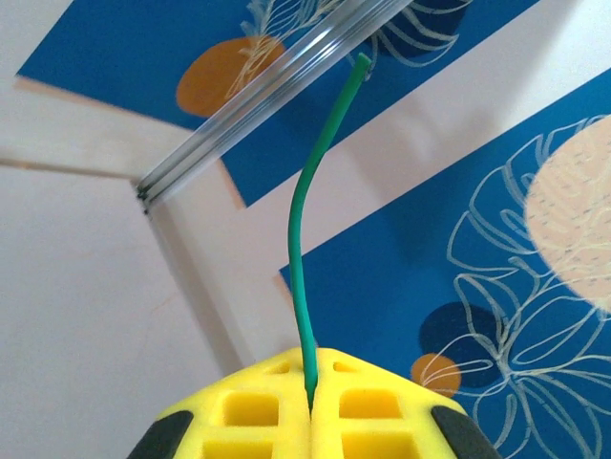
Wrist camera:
> In this image, which is closer: point <142, 151> or point <476, 167>? Format: JSON
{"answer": "point <476, 167>"}
> How far is point <476, 167> from point <464, 356>, in centimetres? Format: JSON
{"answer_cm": 23.9}
> Which one is closer to the lens, point <247, 346> or point <135, 368>, in this image? Format: JSON
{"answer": "point <135, 368>"}
> What depth does the camera see point <464, 356> at, in centimetres? Format: JSON
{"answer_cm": 47.7}
> So is point <423, 300> further from the camera than 70 cm, would you say? Format: JSON
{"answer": false}
> Estimate the distance that separates point <142, 151> and point <135, 368>. Use centimetres. Format: JSON
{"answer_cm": 31.0}
> Depth to point <7, 154>, please. Use centimetres. Format: JSON
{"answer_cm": 43.4}
